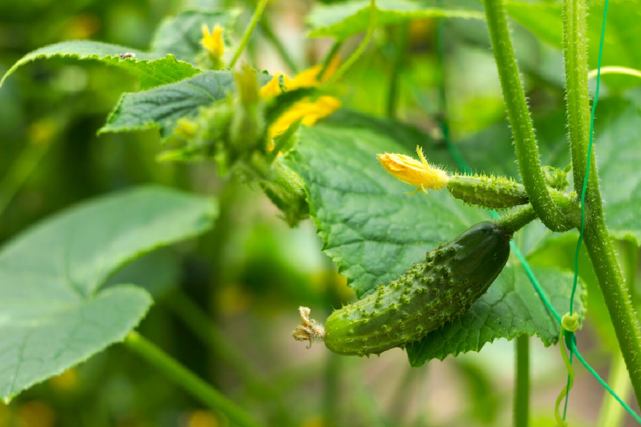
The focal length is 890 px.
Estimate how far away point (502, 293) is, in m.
0.345
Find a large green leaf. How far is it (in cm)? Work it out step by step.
Pixel: (402, 228)
Endpoints: (296, 146), (553, 341)
Size in the image = sqrt((553 - 296)^2 + (341 - 146)^2) = 323 px
Actual size: about 13.0 cm
Depth = focal length * actual size / size in the image = 890 * 13.0 / 323 = 35.8 cm
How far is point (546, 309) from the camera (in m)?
0.349
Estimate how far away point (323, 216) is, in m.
0.346
